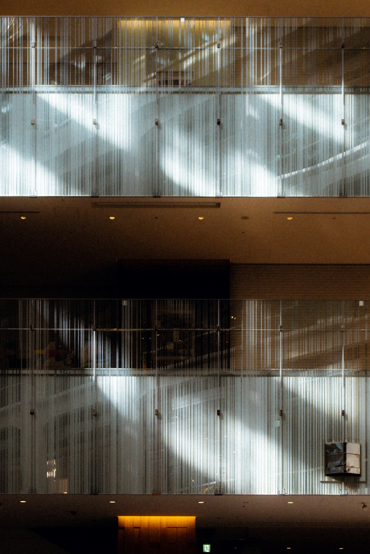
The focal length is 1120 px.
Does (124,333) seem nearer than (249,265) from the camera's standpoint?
Yes

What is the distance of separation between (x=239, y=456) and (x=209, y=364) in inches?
72.4

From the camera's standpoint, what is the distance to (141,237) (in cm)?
2444

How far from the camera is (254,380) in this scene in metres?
21.4

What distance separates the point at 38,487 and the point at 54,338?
2845 mm

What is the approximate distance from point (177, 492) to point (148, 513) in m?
3.84

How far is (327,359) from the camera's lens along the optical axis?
70.4 feet

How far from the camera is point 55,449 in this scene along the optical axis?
21041 mm

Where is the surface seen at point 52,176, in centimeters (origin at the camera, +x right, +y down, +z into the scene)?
(-257, -196, 2202)

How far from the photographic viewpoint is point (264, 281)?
85.1 feet

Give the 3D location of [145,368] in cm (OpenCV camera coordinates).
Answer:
(-75, 175, 2140)

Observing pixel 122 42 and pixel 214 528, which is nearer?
pixel 122 42

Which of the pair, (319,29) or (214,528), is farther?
(214,528)

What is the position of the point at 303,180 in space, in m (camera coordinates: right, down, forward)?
(2.33, -1.88, 21.88)

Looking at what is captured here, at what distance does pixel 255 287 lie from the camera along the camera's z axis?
25921 millimetres

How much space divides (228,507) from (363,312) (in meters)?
4.96

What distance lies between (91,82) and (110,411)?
21.4ft

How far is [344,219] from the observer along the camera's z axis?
23245 mm

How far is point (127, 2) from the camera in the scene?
2562 cm

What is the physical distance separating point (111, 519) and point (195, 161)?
897 centimetres

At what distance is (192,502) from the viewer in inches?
876
